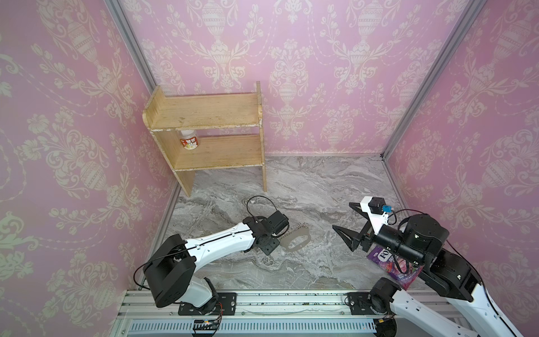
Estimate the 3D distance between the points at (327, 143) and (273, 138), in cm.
31.0
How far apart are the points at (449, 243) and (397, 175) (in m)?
0.743
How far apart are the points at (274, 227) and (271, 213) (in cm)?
33.1
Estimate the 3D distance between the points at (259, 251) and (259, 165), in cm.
36.4
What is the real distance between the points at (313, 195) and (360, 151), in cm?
45.7
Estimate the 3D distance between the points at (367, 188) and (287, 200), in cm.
42.4
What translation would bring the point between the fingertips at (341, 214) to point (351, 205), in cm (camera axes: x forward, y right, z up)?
1.9, 3.5, 2.3
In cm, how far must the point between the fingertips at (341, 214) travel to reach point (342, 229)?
6.5
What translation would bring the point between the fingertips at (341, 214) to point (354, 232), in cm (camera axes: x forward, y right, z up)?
-8.4, 0.6, -2.9
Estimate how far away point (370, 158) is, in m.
1.225
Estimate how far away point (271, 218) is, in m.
0.664
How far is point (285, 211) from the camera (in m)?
0.998
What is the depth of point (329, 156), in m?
1.240
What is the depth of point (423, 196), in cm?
96.3
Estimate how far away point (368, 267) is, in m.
0.830
